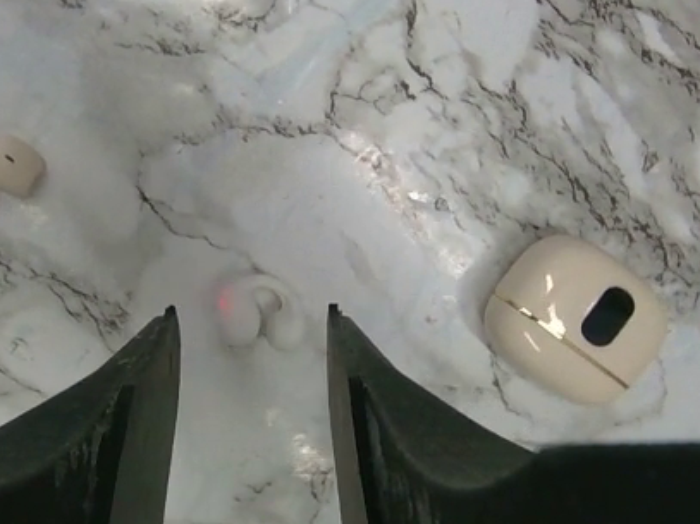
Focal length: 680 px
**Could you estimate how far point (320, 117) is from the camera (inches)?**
It's 8.0in away.

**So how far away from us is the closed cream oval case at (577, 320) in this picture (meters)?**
Roughly 0.208m.

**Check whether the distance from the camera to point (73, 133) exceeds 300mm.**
no

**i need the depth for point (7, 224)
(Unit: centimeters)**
The depth is 19.2cm.

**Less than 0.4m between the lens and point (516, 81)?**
yes

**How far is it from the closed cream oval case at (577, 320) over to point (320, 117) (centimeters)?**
It comes to 9.7cm.

